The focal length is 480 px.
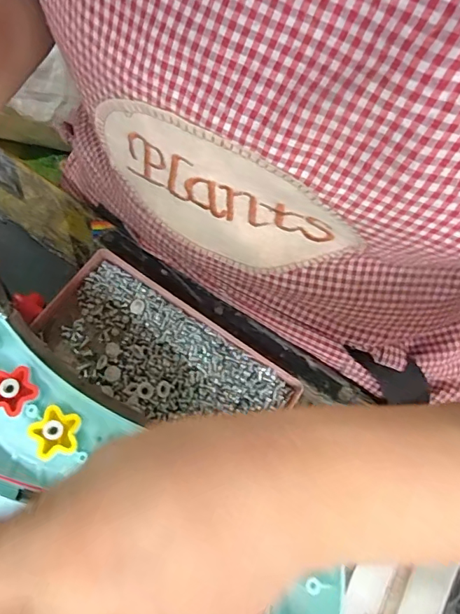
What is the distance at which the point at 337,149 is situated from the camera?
0.498ft

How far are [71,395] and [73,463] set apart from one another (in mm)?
37

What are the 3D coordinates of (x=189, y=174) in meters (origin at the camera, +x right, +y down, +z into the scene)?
(-0.018, -0.058, 0.203)

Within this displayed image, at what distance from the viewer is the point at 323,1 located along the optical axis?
0.423ft

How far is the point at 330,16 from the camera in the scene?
0.429 feet

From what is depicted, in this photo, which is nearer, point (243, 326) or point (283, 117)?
point (283, 117)

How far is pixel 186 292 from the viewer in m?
0.325

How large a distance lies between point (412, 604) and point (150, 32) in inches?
10.61

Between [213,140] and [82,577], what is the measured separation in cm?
13.9

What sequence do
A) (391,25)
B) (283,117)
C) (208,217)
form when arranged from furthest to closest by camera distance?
(208,217) → (283,117) → (391,25)

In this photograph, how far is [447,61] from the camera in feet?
0.393

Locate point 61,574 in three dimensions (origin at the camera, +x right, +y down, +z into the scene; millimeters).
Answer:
(-43, 67, 124)

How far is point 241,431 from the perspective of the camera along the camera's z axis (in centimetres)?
16.2

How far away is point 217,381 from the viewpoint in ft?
0.976

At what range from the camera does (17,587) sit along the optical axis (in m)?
0.126

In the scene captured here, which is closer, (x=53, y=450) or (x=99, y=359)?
(x=53, y=450)

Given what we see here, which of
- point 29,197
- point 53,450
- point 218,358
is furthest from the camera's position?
point 29,197

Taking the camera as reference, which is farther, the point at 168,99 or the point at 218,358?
the point at 218,358

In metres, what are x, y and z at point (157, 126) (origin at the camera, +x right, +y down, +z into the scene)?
(-0.028, -0.071, 0.180)

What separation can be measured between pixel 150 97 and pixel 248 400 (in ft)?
0.621

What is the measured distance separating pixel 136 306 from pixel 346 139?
0.655 ft

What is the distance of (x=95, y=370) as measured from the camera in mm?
301

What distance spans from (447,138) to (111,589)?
0.489ft
